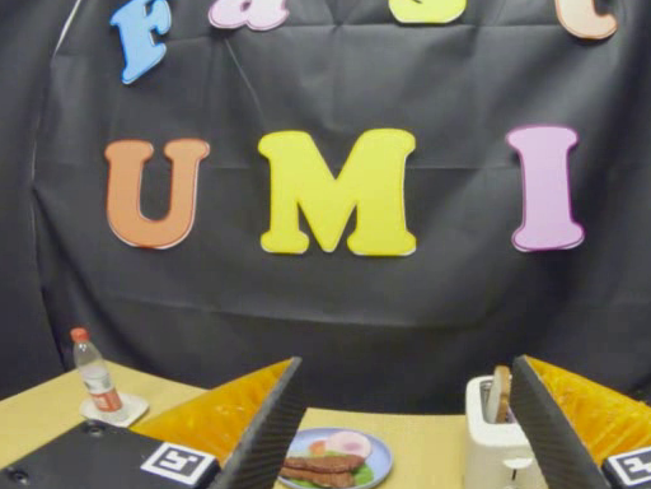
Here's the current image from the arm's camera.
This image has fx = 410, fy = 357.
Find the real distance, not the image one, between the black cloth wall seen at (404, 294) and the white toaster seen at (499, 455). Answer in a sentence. distance from the black cloth wall seen at (404, 294) to the white toaster seen at (499, 455) is roughly 0.479 metres
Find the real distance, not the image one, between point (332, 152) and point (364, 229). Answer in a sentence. distance from point (332, 152) to point (364, 229) is roughly 0.204 metres
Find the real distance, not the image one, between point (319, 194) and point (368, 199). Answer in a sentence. distance from point (319, 194) to point (368, 199) is roughly 0.106 metres
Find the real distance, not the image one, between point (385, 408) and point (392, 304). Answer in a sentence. distance from point (385, 408) to point (392, 304) is roughly 0.292 metres
